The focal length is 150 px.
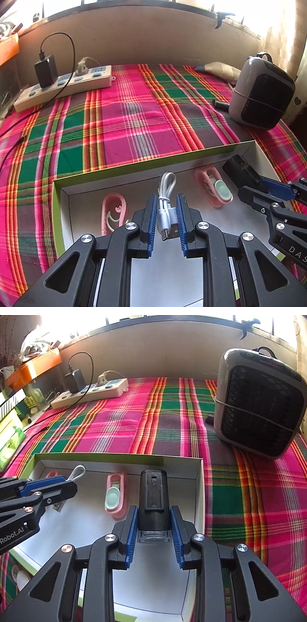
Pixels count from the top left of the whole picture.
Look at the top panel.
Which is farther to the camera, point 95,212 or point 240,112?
point 240,112

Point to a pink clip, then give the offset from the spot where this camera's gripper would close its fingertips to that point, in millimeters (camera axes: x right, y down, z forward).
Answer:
(113,212), offset (-47, 11, -9)

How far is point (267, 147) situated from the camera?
0.686ft

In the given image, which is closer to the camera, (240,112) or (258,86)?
(258,86)

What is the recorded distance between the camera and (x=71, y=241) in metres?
0.104

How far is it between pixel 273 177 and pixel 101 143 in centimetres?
22.6

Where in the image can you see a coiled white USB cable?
(165, 205)

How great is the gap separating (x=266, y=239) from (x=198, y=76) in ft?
1.303

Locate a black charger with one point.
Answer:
(46, 71)

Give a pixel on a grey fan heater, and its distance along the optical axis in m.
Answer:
[261, 94], 0.171 m

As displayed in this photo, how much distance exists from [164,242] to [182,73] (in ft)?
1.285

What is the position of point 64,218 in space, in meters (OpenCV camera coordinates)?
(-0.086, 0.060, 0.110)

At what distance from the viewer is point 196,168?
16.7cm

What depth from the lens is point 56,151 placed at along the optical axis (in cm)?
16.9

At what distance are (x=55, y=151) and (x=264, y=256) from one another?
233mm

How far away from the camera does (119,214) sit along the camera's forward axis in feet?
0.388

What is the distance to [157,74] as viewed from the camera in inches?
12.88

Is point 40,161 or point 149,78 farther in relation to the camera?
point 149,78

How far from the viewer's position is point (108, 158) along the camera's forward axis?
0.553 feet

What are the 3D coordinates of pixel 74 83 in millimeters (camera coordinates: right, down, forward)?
(-163, -143, 241)

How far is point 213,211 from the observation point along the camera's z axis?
0.138 m
